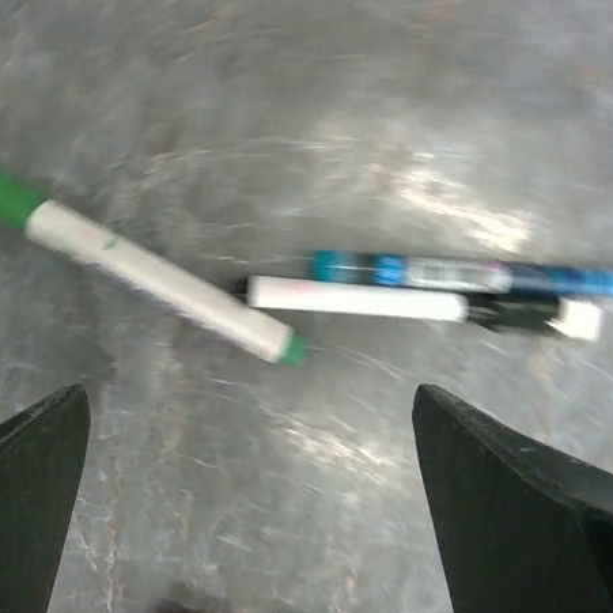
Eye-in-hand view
### When listing objects in order starting from the image's right edge, does the white-and-black marker at column 534, row 313 come before or after the gripper?
(A) after
(B) before
(B) before

### In pixel coordinates, is x of the green-tipped marker at column 50, row 223 minus x of the white-and-black marker at column 534, row 313 positive or negative?
(A) negative
(B) positive
(A) negative

